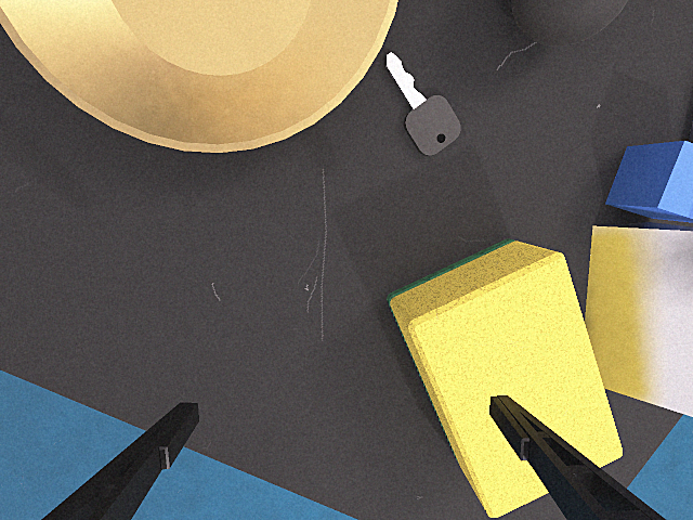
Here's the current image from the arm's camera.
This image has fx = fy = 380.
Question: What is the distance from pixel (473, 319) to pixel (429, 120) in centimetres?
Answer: 8.7

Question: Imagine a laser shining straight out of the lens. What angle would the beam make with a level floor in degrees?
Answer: 76

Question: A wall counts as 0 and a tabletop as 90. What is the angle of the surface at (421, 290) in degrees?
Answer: 1

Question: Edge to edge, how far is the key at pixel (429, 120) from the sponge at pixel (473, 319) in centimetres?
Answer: 5.2

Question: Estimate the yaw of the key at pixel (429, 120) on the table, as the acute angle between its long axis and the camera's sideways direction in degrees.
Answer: 54

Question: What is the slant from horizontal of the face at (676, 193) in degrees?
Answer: 0

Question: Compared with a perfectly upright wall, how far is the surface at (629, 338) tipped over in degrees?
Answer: 34

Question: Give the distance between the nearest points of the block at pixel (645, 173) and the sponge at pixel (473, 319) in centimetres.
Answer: 5.1

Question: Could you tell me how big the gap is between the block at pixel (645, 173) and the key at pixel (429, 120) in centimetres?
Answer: 8.4

